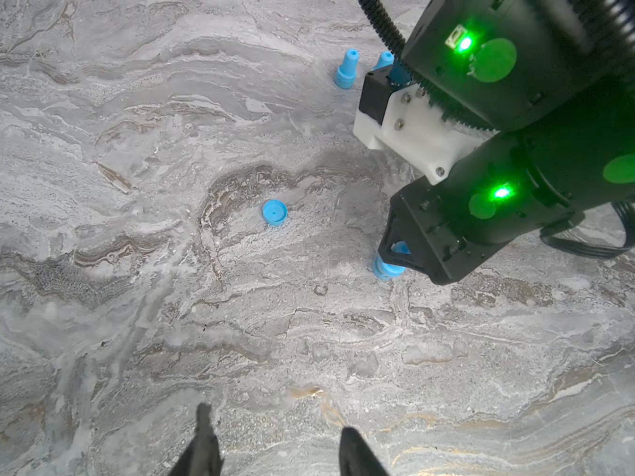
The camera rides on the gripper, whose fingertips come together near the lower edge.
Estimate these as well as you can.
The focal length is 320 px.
Q1. Should the end effector go left or right so it's aligned with the blue cap located at 344,77?
A1. right

Q2. Along the approach axis only, how far from the fingertips to the blue cap located at 344,77? Report lengths in millimetres.
A2. approx. 415 mm

